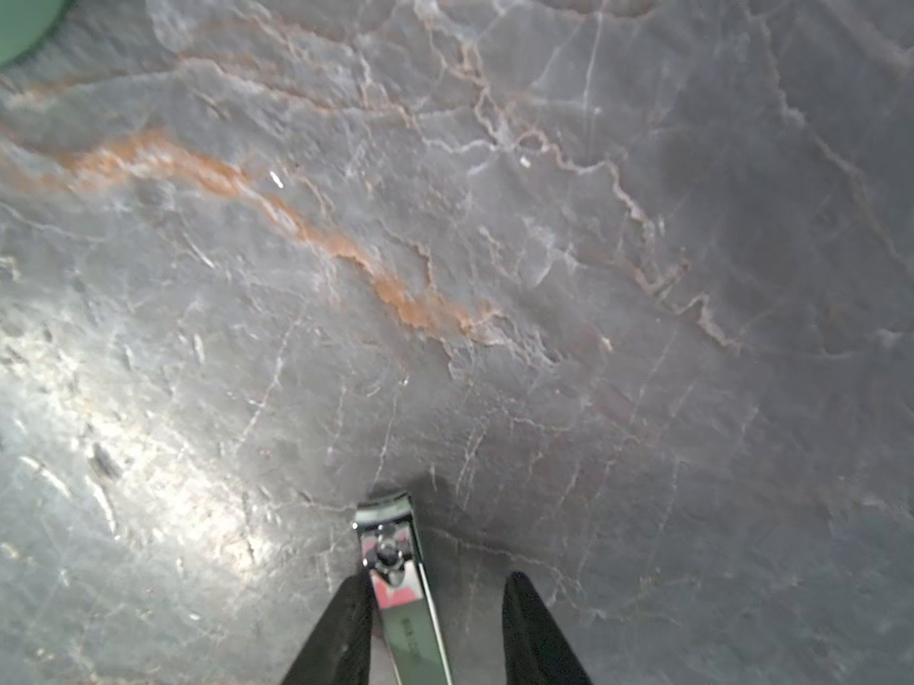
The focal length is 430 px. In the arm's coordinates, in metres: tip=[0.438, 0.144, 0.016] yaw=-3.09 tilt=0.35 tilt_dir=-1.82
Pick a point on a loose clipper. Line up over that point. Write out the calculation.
Loose clipper: at (414, 642)
Where the gripper would land: (438, 595)
Gap right in the picture ≈ -0.007 m
Gap up in the picture ≈ -0.011 m
Picture right, in the arm's axes = (cos(yaw), sin(yaw)) = (cos(-3.09), sin(-3.09)) = (-0.999, -0.052)
Picture up, in the arm's axes = (-sin(yaw), cos(yaw)) = (0.052, -0.999)
Move = gap right * picture right + gap up * picture up = -0.007 * (-0.999, -0.052) + (-0.011) * (0.052, -0.999) = (0.006, 0.011) m
Goal = tip + move = (0.438, 0.144) + (0.006, 0.011) = (0.444, 0.155) m
Distance to move = sqrt(0.006^2 + 0.011^2) = 0.013 m
Lined up before the move (within 0.02 m)? 0.013 < 0.02, so yes
